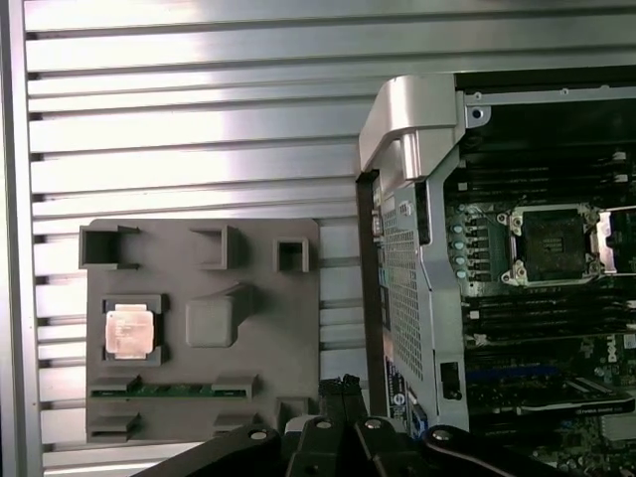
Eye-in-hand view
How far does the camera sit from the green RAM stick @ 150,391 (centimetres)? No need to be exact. Approximately 35 cm.
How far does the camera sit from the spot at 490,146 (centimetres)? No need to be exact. Approximately 36 cm.
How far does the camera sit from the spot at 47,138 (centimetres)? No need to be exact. Approximately 38 cm.
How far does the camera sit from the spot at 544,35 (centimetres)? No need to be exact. Approximately 39 cm.
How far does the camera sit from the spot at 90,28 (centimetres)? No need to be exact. Approximately 39 cm.
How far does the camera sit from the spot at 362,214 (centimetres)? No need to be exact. Approximately 36 cm.
